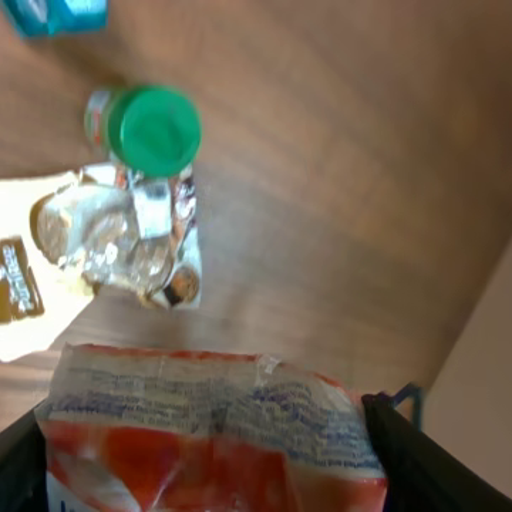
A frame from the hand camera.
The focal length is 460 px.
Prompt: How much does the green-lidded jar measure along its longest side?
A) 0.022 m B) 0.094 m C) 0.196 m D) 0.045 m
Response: B

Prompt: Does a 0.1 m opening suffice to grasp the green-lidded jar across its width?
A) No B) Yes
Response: B

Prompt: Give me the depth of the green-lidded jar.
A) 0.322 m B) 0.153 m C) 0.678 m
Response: A

